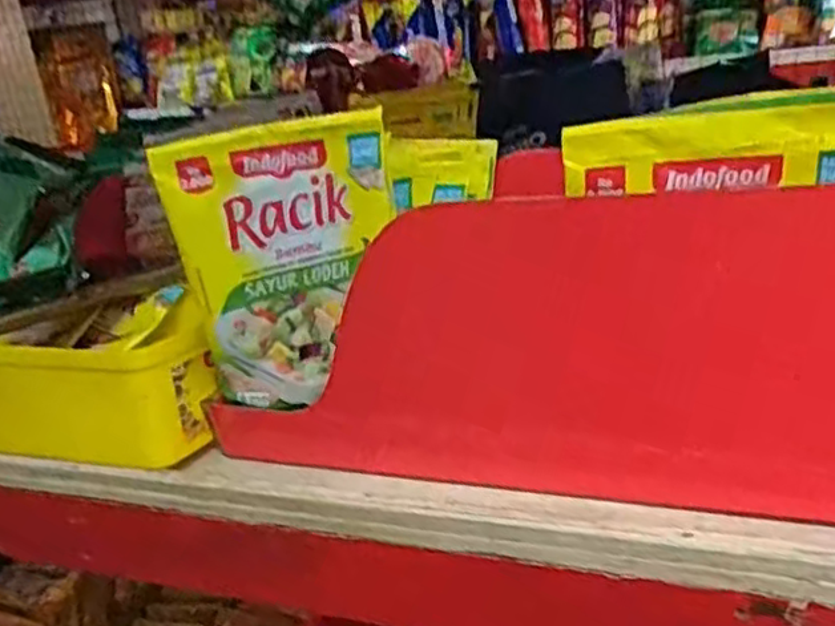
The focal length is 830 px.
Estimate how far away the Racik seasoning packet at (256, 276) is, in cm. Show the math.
Edge pixels: (269, 122), (269, 408)
Actual size ~ 12.4 cm
Size in pixels = 408 - 122 = 286 px
Distance from the camera = focal length * actual size / size in pixels = 830 * 12.4 / 286 = 36.0 cm
